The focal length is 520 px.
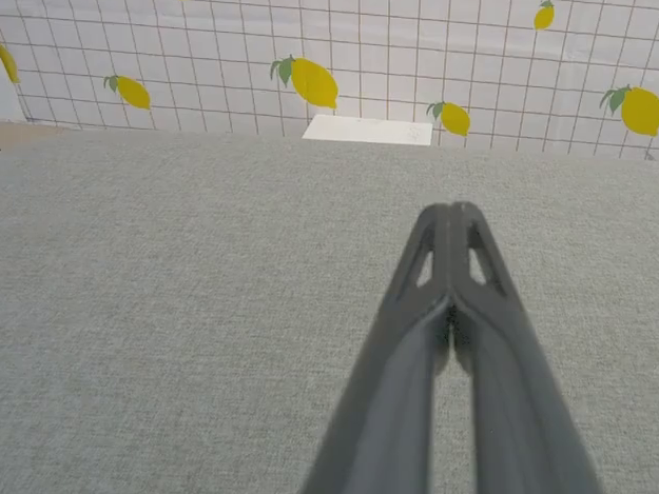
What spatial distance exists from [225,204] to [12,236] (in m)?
0.127

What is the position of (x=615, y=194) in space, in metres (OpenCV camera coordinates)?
(0.206, -0.037, 0.349)

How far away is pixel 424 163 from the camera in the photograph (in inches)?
15.72

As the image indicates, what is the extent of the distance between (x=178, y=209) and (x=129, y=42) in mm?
721

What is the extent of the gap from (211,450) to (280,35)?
2.587ft

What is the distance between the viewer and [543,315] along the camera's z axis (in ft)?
0.858

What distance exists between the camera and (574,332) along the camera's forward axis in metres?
0.251

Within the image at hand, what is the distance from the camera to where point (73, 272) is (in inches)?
12.66

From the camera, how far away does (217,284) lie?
0.299 meters

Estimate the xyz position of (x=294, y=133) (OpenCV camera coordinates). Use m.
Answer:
(-0.069, -0.219, 1.000)

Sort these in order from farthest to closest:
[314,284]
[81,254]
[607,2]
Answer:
[607,2]
[81,254]
[314,284]

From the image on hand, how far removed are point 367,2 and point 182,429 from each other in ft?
2.467

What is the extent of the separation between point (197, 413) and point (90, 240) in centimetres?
15.6

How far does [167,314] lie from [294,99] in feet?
2.405

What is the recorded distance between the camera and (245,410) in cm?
23.7

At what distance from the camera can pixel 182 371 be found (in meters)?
0.256

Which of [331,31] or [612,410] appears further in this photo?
[331,31]

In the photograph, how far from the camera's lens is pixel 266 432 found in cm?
22.9

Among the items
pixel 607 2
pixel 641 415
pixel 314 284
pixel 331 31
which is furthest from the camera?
pixel 331 31

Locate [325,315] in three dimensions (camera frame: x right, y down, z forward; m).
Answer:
(-0.002, 0.034, 0.273)

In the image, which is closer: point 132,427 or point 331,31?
point 132,427

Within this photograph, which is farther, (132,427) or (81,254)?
(81,254)

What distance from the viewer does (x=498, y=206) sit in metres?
0.339
